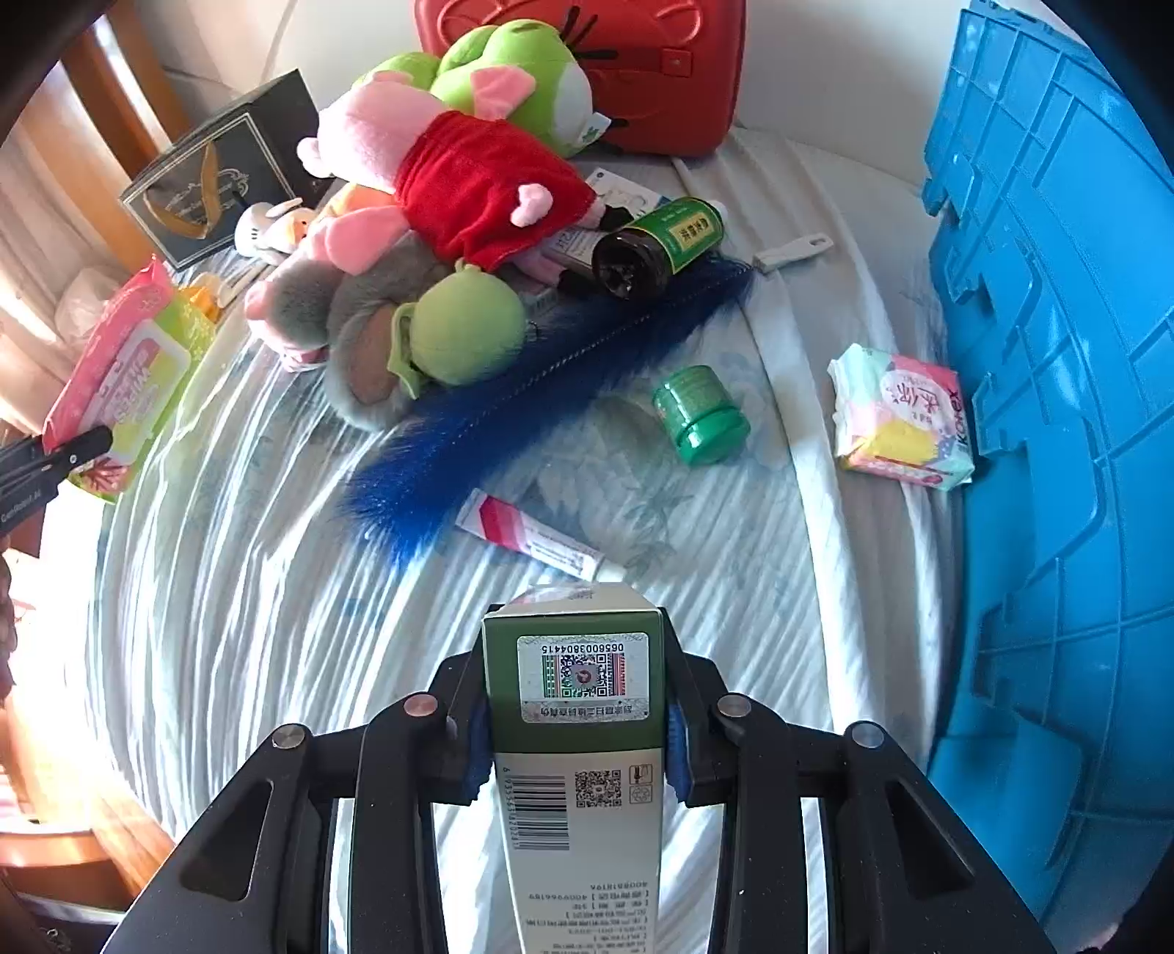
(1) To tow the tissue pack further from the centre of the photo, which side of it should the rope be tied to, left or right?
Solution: right
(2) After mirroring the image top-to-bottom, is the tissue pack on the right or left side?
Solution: right
